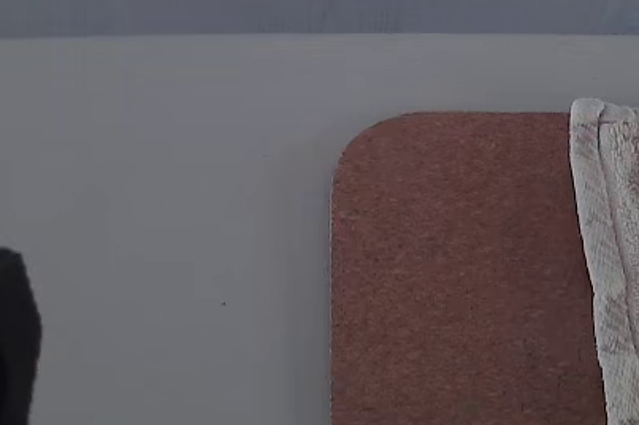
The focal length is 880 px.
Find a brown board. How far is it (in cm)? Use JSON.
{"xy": [463, 346], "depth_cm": 29.3}
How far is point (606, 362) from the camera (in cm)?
28.9
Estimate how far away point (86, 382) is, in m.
0.278
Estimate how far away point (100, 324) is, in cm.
29.3
